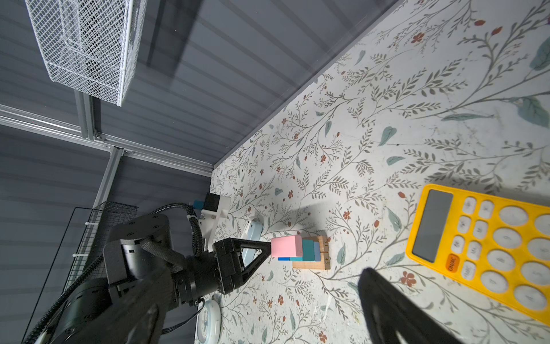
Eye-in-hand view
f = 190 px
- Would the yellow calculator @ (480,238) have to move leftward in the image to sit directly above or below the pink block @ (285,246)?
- Yes
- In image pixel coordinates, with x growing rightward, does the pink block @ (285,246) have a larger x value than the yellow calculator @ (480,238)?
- No
